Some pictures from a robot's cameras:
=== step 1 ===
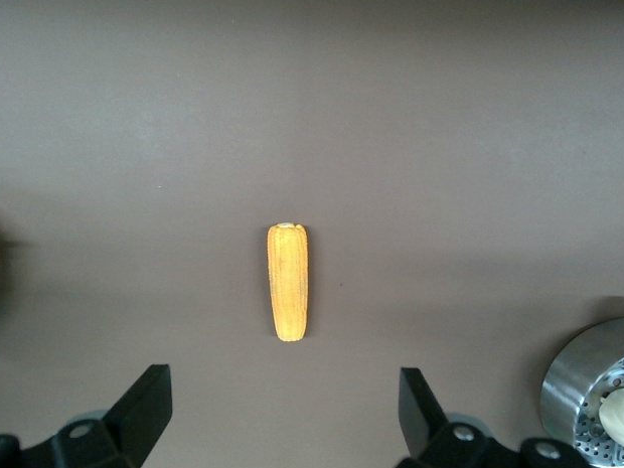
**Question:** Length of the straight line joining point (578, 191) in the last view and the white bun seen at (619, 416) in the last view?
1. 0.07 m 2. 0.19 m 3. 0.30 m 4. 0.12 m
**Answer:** 3.

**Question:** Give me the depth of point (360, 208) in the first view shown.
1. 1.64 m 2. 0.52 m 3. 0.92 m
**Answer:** 2.

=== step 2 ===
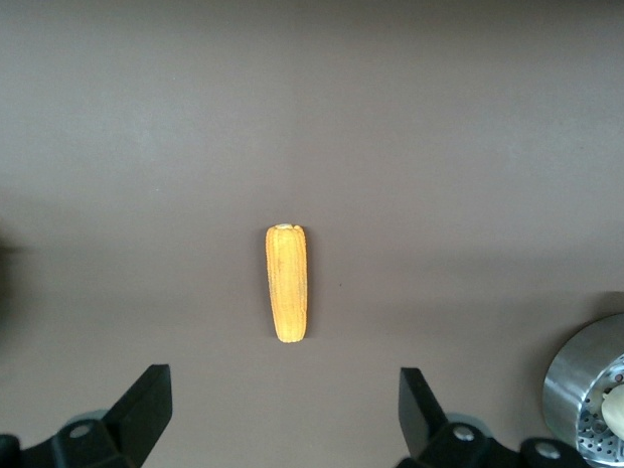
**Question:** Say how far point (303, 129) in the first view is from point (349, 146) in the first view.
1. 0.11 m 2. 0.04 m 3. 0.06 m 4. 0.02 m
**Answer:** 3.

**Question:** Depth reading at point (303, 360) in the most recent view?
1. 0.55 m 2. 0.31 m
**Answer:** 1.

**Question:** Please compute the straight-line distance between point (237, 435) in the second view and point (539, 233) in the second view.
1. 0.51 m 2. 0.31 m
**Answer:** 1.

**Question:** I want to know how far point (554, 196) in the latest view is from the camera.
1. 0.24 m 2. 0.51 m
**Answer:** 2.

